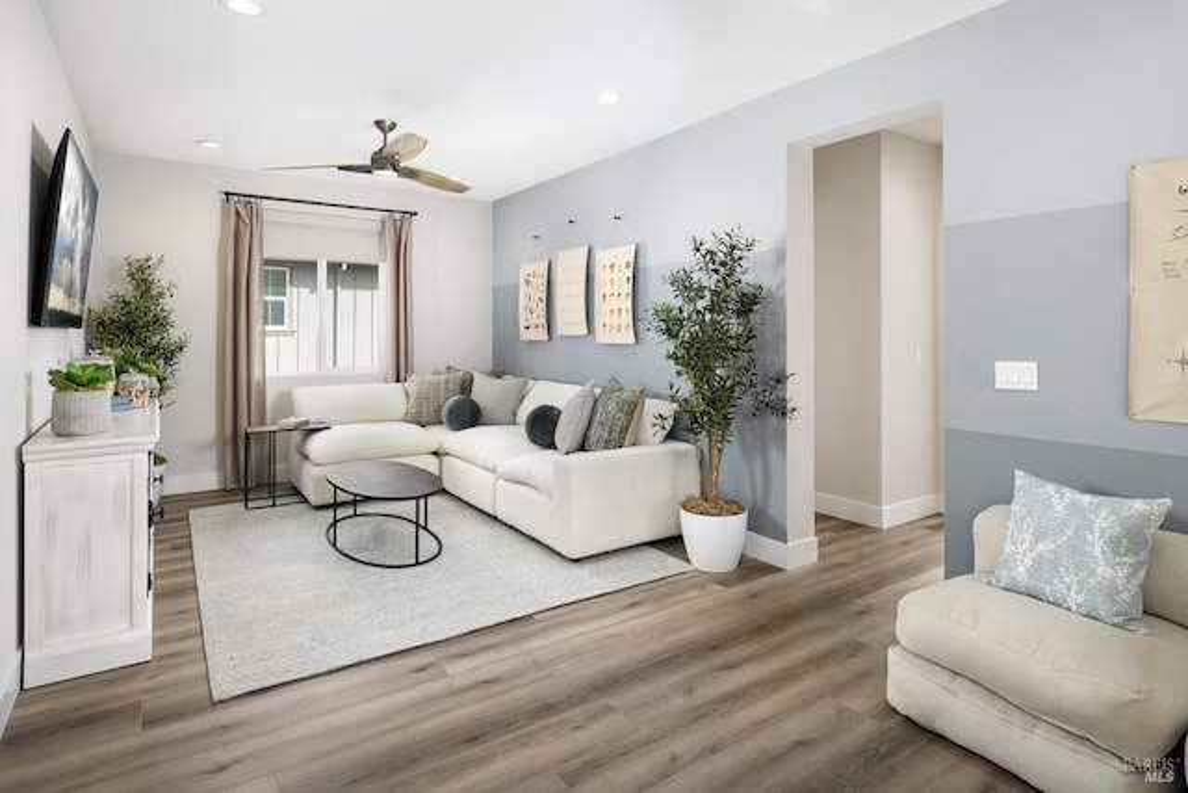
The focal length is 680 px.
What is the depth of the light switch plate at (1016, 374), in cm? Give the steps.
Opposite edges: (994, 376), (1038, 376)
Real size ≈ 18.1 cm
Size in pixels = 1038 - 994 = 44 px
Depth = focal length * real size / size in pixels = 680 * 18.1 / 44 = 279.7 cm
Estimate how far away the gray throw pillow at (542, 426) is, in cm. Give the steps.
Opposite edges: (544, 404), (544, 448)
Real size ≈ 31.0 cm
Size in pixels = 448 - 404 = 44 px
Depth = focal length * real size / size in pixels = 680 * 31.0 / 44 = 479.1 cm
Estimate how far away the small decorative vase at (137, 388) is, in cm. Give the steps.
Opposite edges: (115, 388), (153, 388)
Real size ≈ 21.4 cm
Size in pixels = 153 - 115 = 38 px
Depth = focal length * real size / size in pixels = 680 * 21.4 / 38 = 382.9 cm
